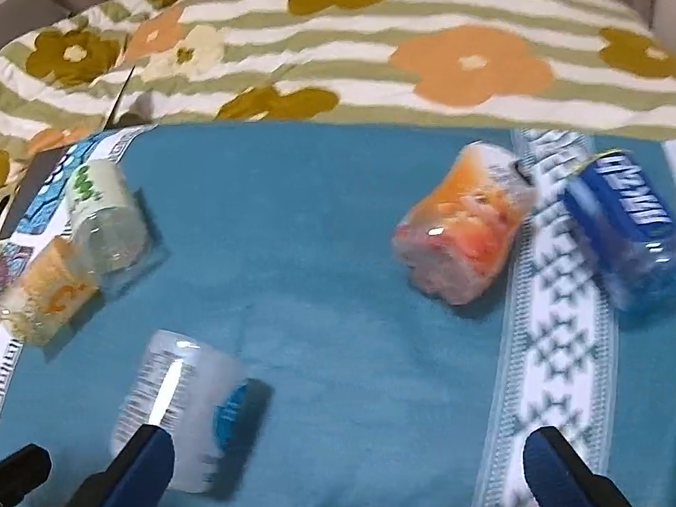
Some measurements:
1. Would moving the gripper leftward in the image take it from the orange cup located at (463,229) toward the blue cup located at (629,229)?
no
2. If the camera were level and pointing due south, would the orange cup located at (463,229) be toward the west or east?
west
